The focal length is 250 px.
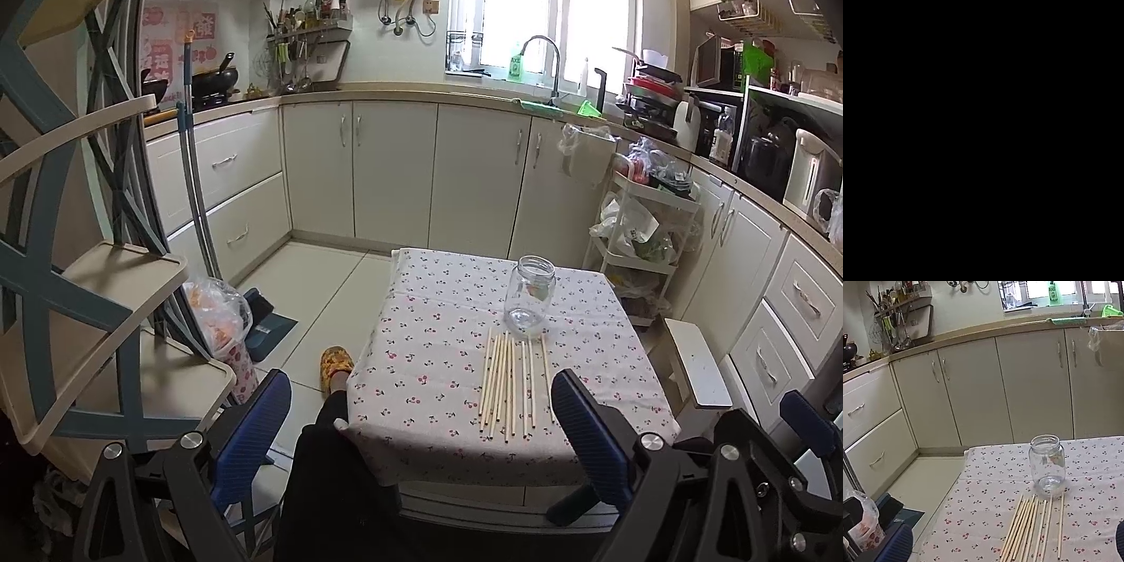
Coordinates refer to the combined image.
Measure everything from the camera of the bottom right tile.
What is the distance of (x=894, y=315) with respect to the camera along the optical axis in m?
1.864

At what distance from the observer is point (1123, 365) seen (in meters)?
1.038

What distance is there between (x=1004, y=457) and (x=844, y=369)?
4.374 ft

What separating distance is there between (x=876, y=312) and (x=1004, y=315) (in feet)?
3.626

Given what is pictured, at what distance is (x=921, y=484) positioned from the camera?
151.1 centimetres

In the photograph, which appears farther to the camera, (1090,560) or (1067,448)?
(1067,448)

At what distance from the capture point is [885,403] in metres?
1.572

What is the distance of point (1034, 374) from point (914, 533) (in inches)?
41.10

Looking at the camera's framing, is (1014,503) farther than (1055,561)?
Yes

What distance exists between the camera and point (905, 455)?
1.724 meters

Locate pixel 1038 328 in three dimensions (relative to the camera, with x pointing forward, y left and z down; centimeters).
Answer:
(122.2, -27.2, -49.3)

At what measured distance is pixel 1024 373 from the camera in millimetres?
1356

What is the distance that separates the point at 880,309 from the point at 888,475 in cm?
138.2

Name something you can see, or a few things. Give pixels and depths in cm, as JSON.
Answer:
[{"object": "chopsticks", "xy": [1031, 531], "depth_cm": 45.7}, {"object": "jar", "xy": [1047, 465], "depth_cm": 54.3}]

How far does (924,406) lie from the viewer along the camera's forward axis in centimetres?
166.9

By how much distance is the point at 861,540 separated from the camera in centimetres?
78.2

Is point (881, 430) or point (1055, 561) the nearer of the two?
point (1055, 561)

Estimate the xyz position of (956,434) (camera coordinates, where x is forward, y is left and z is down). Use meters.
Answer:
(1.686, 0.182, 0.081)
